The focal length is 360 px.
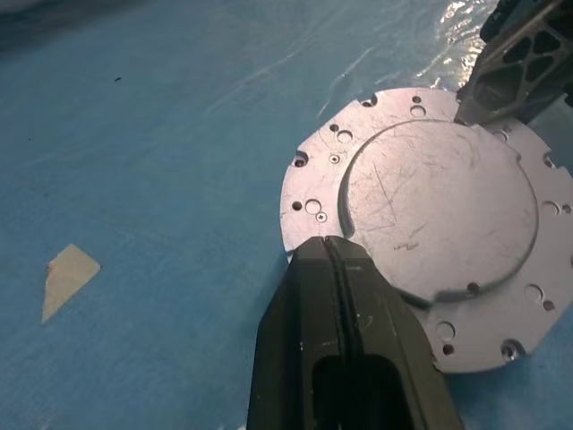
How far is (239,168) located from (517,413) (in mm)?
136

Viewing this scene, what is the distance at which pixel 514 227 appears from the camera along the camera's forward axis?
0.342 ft

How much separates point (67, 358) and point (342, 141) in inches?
4.90

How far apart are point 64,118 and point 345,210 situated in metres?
0.17

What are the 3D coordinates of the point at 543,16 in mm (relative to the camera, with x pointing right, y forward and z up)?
(79, 108, 63)

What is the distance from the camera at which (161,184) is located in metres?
0.16

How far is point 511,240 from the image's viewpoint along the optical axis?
4.04 inches

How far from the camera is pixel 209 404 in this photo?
112mm

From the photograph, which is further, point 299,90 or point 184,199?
point 299,90

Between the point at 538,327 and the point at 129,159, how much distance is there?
0.17m

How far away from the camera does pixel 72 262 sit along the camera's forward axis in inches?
5.71

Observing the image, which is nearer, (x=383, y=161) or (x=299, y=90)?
(x=383, y=161)

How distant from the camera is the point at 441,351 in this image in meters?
0.10

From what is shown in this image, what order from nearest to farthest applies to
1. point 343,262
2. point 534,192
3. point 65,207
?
point 343,262
point 534,192
point 65,207

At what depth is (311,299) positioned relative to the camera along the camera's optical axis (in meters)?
0.07

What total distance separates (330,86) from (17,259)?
0.560 feet

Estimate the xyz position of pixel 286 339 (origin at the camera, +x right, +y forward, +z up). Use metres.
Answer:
(0.000, 0.063, -0.021)

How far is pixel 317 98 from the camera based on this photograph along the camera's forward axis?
0.624 feet

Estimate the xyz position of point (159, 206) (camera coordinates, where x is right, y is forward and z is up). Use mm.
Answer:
(-56, 157, 6)

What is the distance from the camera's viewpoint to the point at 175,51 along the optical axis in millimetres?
214

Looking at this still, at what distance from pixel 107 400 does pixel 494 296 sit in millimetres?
123

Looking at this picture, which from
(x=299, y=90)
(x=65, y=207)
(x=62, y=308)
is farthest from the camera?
(x=299, y=90)

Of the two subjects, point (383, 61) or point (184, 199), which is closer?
point (184, 199)
